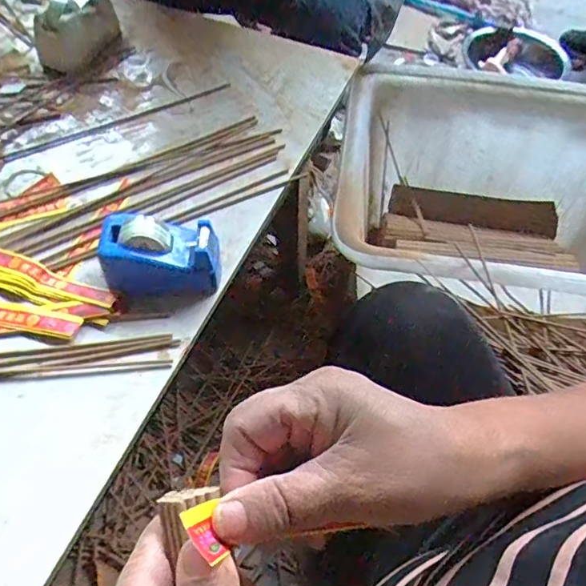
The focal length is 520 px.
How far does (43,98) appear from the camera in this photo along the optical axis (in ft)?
2.07

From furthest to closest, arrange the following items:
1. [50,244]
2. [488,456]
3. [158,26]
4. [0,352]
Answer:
1. [158,26]
2. [50,244]
3. [0,352]
4. [488,456]

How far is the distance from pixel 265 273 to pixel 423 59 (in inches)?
34.54

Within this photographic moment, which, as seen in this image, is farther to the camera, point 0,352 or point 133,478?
point 133,478

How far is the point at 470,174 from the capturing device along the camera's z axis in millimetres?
1039

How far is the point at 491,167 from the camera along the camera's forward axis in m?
1.00

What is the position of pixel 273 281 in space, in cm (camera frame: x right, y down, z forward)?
(-3.8, -2.0, 99.7)

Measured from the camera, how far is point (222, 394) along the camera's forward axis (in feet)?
2.89

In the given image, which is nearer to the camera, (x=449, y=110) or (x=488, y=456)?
(x=488, y=456)

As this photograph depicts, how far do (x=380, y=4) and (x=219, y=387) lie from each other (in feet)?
2.27

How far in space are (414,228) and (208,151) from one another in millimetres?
464

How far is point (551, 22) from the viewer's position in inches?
58.77

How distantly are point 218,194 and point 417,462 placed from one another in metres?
0.42

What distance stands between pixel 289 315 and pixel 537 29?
1.21m

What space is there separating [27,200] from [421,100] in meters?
0.66

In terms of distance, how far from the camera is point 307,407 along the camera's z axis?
19.8cm

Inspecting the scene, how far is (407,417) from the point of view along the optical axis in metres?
0.20

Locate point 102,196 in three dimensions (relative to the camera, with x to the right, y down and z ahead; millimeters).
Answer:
(-197, -98, 546)

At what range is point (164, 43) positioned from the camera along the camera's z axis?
2.357 ft

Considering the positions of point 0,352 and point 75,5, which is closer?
point 0,352

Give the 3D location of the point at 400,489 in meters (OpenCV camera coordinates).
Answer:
(0.040, 0.074, 0.189)

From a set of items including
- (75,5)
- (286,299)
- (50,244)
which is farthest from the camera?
(286,299)

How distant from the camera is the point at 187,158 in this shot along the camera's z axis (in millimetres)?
592
